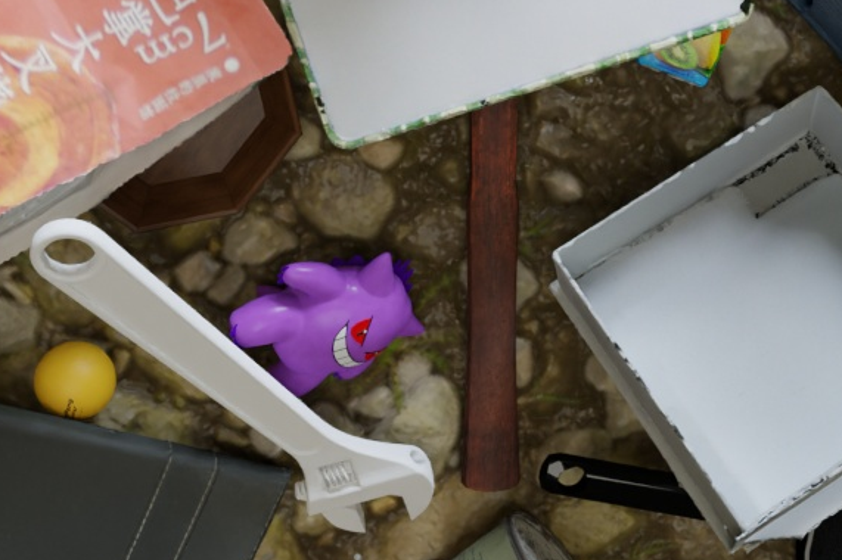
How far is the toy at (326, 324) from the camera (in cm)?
68.4
